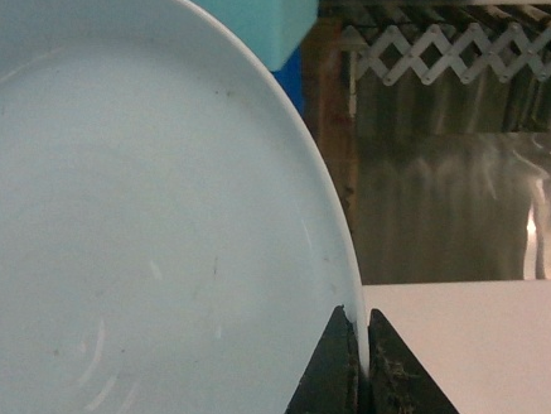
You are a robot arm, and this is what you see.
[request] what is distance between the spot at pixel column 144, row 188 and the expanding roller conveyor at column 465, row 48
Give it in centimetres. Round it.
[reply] Approximately 127 centimetres.
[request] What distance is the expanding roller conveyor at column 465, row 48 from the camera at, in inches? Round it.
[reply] Approximately 48 inches.
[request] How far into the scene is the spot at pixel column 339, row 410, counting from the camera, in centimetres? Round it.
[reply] Approximately 7 centimetres.
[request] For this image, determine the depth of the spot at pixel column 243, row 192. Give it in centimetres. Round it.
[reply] Approximately 12 centimetres.
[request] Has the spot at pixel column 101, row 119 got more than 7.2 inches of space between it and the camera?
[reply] No.
